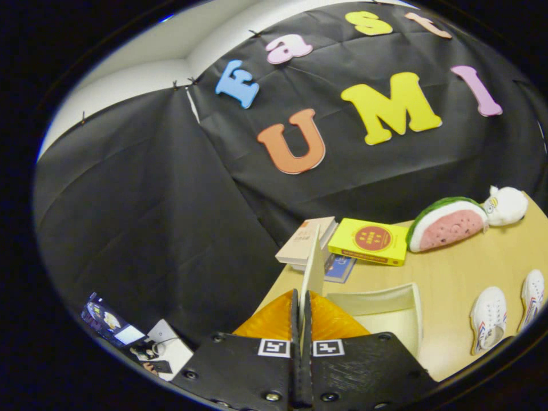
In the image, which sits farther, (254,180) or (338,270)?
(254,180)

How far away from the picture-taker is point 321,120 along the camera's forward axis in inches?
28.13

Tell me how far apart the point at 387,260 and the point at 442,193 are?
0.454 m

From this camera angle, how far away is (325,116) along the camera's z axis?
698 mm

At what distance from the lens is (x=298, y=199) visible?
95.7 centimetres

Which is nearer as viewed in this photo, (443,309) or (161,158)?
(443,309)

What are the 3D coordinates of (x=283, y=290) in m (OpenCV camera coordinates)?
(0.026, 0.373, 0.640)

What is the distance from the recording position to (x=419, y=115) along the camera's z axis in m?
0.462

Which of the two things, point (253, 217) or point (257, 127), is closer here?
point (257, 127)

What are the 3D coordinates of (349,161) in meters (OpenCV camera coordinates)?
(0.323, -0.226, 0.736)

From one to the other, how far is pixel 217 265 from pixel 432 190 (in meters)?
1.093

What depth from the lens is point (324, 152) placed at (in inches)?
30.72

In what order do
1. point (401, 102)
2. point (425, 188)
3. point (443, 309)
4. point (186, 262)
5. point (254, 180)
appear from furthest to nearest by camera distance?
point (254, 180) > point (186, 262) > point (425, 188) > point (401, 102) > point (443, 309)

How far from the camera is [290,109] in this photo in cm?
76.3

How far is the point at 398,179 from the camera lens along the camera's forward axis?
0.635 m

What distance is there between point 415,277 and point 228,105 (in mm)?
1258

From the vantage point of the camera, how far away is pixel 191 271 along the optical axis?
2.531 ft

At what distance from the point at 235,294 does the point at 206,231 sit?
0.414 meters

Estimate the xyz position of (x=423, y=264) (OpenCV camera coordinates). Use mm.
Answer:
(440, 206, 388)

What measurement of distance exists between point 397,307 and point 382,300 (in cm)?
6.5

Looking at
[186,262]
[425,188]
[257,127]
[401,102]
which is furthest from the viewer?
[257,127]

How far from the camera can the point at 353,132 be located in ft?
2.194

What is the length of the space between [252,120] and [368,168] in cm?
65.4
